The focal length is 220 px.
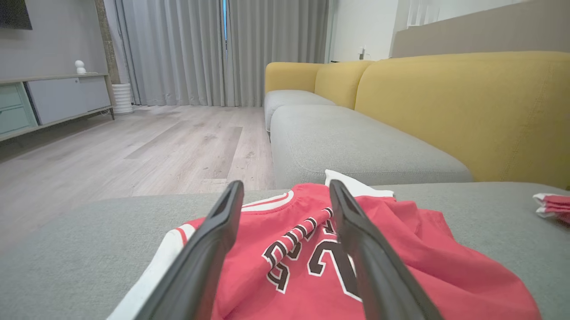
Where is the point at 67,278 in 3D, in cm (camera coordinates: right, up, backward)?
(-23.4, -11.7, -22.0)

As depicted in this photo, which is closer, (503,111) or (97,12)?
(503,111)

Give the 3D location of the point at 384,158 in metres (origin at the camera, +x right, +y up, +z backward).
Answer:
(0.286, 0.034, -0.625)

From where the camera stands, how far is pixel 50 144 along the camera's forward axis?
1605 mm

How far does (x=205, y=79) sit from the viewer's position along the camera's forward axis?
10.629 feet

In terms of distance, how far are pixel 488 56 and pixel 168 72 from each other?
359.4 centimetres

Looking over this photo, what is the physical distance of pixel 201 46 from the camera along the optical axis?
3065 mm

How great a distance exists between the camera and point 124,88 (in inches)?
99.03

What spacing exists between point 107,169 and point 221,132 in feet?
3.18

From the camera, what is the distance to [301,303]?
176mm

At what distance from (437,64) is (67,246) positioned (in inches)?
47.44

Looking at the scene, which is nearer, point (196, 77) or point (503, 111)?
point (503, 111)

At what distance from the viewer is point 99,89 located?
2.10 meters

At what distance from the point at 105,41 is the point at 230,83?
1541 millimetres

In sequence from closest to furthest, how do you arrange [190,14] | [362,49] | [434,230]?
[434,230]
[362,49]
[190,14]

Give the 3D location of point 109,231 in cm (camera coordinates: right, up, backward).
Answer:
(-24.2, -8.5, -29.2)

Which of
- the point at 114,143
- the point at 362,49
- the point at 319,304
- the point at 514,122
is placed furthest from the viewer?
the point at 362,49

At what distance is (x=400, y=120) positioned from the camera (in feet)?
3.45

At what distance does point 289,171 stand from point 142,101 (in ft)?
11.59

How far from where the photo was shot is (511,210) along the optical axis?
13.93 inches

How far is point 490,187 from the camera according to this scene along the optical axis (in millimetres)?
462

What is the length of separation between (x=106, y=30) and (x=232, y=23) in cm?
151.6

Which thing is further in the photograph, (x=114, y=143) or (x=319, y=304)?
(x=114, y=143)
